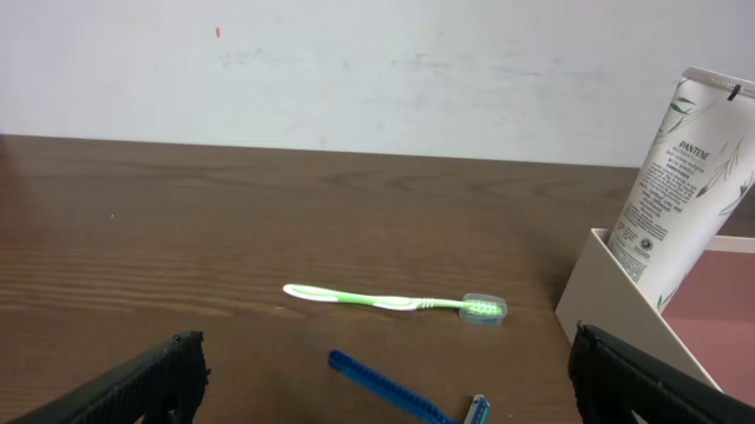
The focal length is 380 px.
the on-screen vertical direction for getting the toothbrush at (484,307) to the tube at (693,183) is up
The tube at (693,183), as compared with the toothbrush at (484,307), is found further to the right in the image.
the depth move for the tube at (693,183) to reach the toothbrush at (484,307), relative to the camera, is farther
